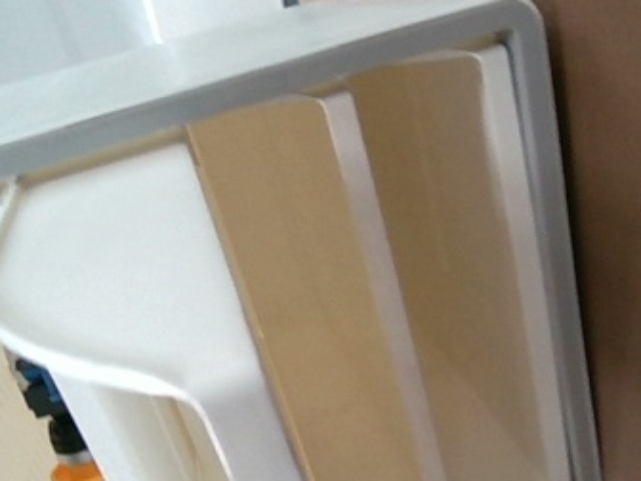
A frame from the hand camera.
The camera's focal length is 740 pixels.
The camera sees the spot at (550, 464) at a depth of 37.3 centimeters.
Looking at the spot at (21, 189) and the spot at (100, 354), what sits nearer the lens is the spot at (100, 354).
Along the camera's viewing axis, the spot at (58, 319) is 18.4 centimeters out.
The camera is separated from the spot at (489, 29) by 28.7 centimeters.
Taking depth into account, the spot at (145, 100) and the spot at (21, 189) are 5.4 centimeters apart.
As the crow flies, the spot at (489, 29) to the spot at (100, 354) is 19.7 centimeters.
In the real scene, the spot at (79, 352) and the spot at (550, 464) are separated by 28.4 centimeters, point to point.
